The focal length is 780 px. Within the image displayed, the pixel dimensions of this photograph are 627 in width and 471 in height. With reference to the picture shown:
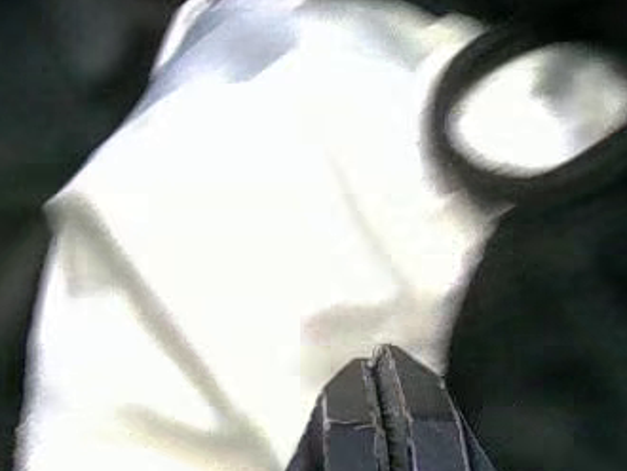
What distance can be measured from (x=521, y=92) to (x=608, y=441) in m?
0.065

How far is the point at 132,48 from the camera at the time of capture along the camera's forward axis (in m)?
0.218

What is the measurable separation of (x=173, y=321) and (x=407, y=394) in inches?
2.02

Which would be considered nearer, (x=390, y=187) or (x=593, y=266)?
(x=593, y=266)

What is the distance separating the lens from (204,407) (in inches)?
4.95

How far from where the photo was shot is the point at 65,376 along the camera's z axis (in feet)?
0.461

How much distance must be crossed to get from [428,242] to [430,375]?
23mm

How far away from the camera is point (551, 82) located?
135 mm

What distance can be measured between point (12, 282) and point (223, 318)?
0.048m

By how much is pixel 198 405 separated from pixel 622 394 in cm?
6.5

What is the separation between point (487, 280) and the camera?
111 mm

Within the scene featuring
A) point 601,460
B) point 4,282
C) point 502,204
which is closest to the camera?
point 601,460

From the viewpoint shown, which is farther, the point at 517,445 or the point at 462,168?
the point at 462,168

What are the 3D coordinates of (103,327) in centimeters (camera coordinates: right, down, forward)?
(-3.9, 1.7, 14.0)

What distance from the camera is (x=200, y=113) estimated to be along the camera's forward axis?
0.491ft

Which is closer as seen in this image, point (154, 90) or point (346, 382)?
point (346, 382)

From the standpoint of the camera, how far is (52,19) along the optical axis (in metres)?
0.174

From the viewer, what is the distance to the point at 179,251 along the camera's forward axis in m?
0.137

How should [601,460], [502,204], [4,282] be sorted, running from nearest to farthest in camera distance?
[601,460] → [502,204] → [4,282]

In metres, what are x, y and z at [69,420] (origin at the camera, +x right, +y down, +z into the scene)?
(-0.044, 0.034, 0.137)

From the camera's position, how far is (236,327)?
0.420 feet

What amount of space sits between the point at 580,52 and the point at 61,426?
0.112 meters

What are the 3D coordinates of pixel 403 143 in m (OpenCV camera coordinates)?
(0.016, -0.016, 0.137)
